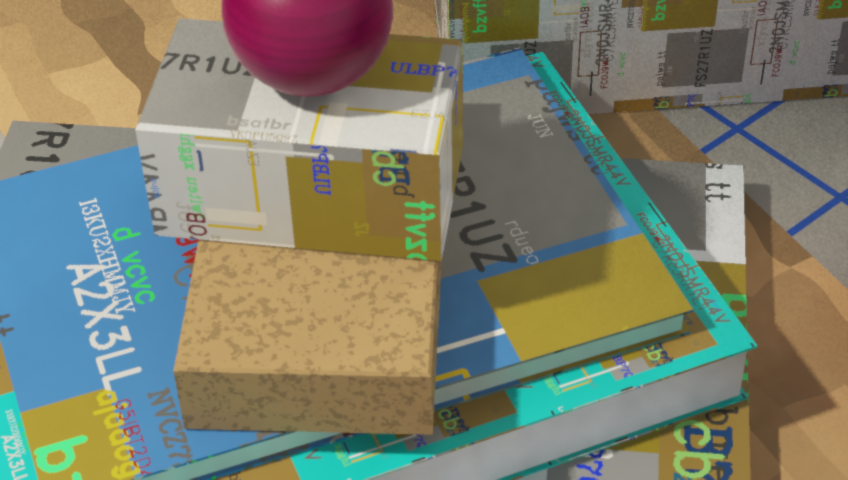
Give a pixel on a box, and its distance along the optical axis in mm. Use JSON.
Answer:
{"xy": [304, 150], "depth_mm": 433}

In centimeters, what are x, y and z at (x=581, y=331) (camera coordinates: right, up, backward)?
(4.3, -2.5, -47.0)

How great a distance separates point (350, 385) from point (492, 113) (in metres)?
0.13

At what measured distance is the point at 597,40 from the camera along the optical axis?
580 mm

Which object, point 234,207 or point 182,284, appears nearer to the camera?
point 234,207

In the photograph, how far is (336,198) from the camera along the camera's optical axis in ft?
1.45

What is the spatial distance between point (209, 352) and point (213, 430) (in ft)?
0.08

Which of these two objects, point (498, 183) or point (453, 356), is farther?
point (498, 183)

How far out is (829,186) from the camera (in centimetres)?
57.6

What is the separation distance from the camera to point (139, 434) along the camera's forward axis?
1.468 ft

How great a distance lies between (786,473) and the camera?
1.619 feet

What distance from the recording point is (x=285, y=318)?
442 mm

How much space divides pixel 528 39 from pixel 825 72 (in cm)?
10.6

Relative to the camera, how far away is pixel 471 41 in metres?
0.57

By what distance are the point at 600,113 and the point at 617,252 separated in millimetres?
123

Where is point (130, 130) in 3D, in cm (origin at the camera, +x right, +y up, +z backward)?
(-9.8, 3.7, -58.1)

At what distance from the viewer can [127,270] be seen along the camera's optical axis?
0.49 metres

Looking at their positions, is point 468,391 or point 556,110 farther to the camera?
point 556,110
